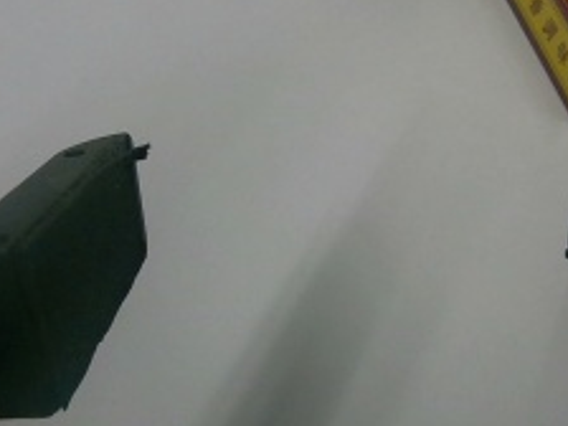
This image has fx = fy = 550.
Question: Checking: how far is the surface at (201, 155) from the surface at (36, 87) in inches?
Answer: 2.2

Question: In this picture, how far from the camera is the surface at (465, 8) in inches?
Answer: 8.3

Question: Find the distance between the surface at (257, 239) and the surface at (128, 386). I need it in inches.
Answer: 2.0

